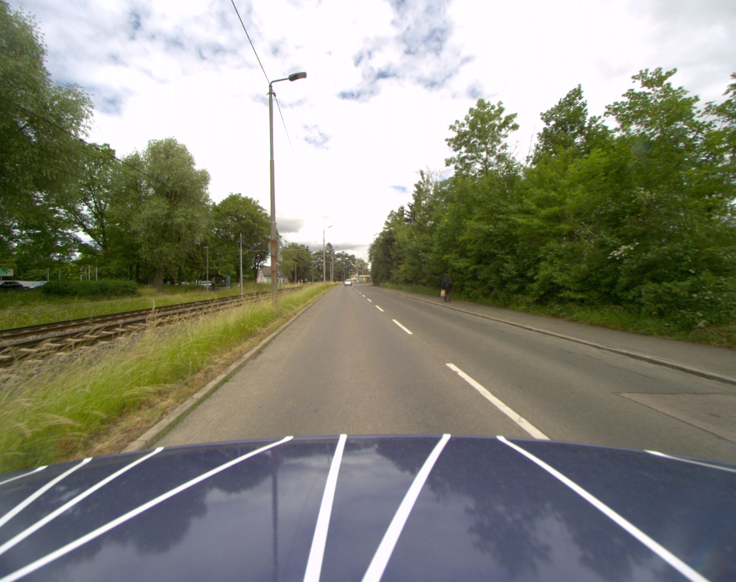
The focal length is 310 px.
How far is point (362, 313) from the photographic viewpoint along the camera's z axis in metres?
14.4

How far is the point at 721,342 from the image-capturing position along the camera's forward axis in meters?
6.69

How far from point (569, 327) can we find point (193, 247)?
37074mm

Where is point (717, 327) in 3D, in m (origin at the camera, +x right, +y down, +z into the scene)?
(7.12, 0.74, 6.95)

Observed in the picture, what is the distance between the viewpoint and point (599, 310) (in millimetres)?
10290

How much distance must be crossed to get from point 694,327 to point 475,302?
10.6 metres

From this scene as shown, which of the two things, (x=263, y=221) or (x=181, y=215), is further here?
(x=263, y=221)

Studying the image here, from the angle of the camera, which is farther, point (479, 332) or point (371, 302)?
point (371, 302)

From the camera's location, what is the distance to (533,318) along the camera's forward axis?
11863 mm

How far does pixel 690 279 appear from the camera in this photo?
7.90m

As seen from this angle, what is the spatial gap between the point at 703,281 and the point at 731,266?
69cm

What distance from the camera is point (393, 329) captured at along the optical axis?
394 inches

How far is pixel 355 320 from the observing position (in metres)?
12.2

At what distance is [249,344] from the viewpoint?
754 centimetres

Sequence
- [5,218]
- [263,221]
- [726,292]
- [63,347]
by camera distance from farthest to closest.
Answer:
[263,221] > [5,218] > [63,347] > [726,292]

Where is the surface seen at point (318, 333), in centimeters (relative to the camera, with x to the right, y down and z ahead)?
(-158, 131, 935)

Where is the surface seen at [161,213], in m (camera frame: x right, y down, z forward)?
(-22.70, -8.46, 31.42)

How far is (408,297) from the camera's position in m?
25.8

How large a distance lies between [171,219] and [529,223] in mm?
35093

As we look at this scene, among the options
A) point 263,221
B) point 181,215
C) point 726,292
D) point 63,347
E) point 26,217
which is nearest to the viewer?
point 726,292

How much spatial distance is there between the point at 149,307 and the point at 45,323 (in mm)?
7608

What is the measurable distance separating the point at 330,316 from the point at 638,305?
987 centimetres

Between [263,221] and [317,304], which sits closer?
[317,304]
